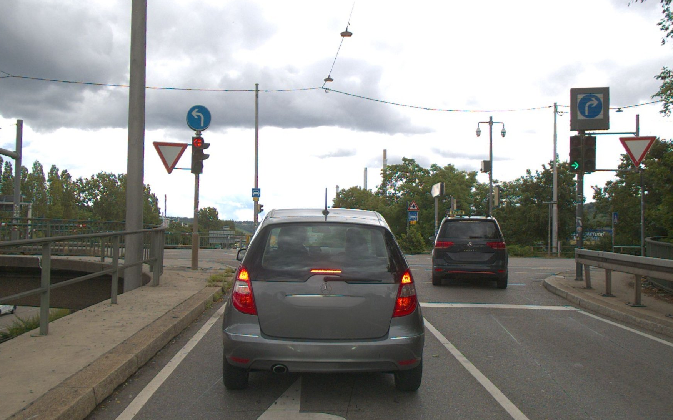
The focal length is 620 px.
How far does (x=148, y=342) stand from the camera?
21.0ft

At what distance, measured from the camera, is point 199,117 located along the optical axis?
50.0ft

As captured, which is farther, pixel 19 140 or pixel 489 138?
pixel 19 140

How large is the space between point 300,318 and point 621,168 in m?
47.3

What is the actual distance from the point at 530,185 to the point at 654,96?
30.9 meters

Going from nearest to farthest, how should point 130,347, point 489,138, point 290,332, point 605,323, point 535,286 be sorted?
point 290,332, point 130,347, point 605,323, point 535,286, point 489,138

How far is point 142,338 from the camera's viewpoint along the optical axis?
21.6 ft

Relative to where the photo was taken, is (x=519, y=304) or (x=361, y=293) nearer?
(x=361, y=293)

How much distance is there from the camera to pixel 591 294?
473 inches

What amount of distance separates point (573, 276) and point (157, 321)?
12407 mm

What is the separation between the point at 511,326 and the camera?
910cm

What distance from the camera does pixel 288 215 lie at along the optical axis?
17.7ft

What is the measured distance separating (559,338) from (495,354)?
55.9 inches

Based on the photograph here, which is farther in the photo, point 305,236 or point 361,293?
point 305,236

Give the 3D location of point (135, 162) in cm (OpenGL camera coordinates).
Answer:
(-371, 84, -1144)

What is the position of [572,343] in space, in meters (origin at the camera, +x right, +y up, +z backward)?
(2.95, -1.59, -7.80)

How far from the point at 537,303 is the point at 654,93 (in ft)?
39.9

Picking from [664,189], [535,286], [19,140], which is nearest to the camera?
[535,286]

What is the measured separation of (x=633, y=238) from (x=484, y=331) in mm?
49228

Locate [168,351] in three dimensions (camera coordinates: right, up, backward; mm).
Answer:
(-1882, -1512, -6934)

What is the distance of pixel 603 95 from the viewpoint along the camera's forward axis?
50.5 feet

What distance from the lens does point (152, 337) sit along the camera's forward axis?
668 centimetres

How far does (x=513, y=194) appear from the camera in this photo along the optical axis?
195 ft
